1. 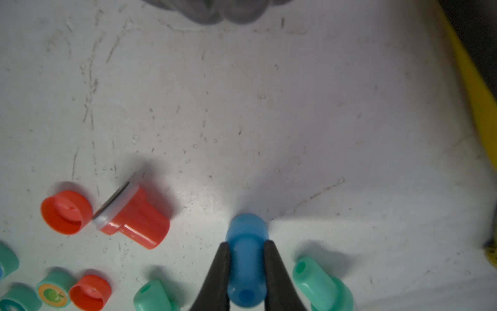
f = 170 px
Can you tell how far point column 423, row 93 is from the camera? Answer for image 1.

8.6 cm

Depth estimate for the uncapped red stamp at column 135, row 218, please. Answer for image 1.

9.3 cm

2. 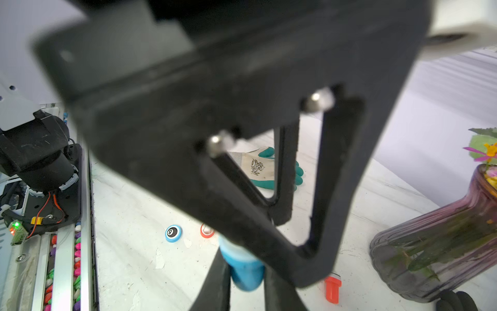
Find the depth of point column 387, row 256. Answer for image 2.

29.9 cm

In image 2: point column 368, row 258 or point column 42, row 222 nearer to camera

point column 42, row 222

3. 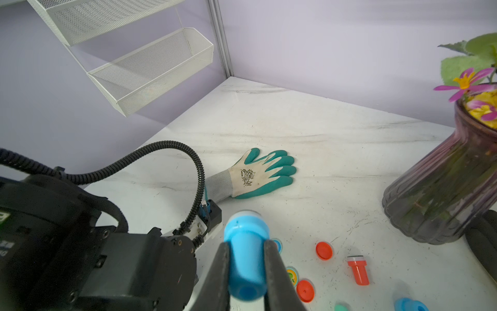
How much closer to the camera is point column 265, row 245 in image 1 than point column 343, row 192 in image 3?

27.5 cm

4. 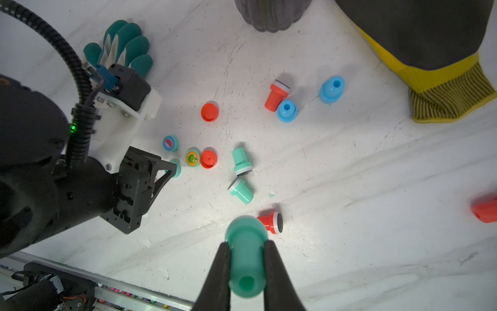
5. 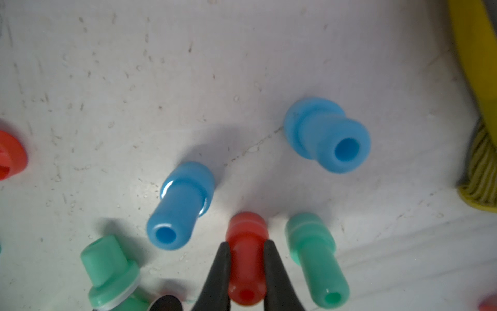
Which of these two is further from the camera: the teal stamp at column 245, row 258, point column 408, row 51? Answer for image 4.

point column 408, row 51

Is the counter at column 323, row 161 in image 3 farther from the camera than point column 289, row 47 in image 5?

yes

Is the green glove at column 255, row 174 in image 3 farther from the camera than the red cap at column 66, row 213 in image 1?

yes

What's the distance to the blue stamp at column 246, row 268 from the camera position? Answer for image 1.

7.6 cm

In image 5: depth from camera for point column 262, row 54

8.0 cm

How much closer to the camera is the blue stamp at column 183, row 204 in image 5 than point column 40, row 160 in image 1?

3.2 cm

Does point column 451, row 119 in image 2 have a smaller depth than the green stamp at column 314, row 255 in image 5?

no

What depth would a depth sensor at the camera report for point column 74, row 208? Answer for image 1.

11.2 cm

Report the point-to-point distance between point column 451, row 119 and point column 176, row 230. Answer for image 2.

65.8 cm

